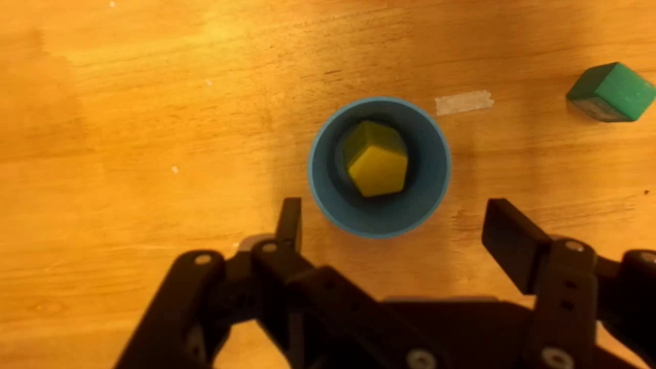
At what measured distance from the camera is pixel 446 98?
263mm

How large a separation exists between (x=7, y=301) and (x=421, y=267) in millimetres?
338

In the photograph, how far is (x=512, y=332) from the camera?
3.39 inches

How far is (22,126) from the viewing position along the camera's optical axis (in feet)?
0.95

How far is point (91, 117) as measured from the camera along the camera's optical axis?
28.4cm

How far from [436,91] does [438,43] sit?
0.03m

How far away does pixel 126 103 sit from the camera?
0.919ft

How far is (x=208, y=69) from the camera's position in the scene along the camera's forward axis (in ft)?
0.89

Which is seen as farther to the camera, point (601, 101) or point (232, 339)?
point (232, 339)

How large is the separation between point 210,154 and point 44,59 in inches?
5.59

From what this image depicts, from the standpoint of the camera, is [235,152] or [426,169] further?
[235,152]

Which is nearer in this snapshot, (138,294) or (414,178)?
(414,178)

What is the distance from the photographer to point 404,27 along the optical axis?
10.16 inches

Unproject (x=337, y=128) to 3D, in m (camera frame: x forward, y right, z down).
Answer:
(0.225, 0.005, -0.034)

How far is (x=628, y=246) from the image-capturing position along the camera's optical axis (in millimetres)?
270

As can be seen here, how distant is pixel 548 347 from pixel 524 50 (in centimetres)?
23.9

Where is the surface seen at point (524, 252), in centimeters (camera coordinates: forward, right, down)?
(13.2, 6.8, 2.3)

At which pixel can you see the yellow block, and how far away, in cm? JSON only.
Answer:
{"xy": [378, 169], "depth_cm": 23.0}
